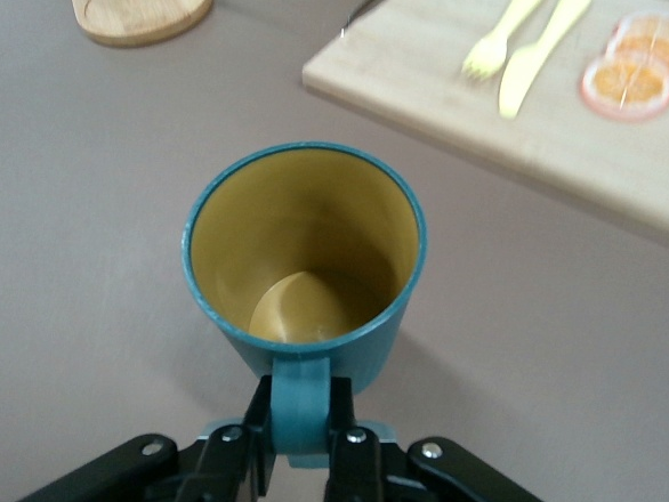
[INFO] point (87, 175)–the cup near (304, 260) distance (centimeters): 21.4
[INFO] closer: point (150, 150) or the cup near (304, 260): cup near (304, 260)
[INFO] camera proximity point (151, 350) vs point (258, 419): point (258, 419)
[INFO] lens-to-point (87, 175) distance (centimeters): 33.3
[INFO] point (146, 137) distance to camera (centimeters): 35.1
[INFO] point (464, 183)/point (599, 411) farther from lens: point (464, 183)
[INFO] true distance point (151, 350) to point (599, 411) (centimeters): 24.1
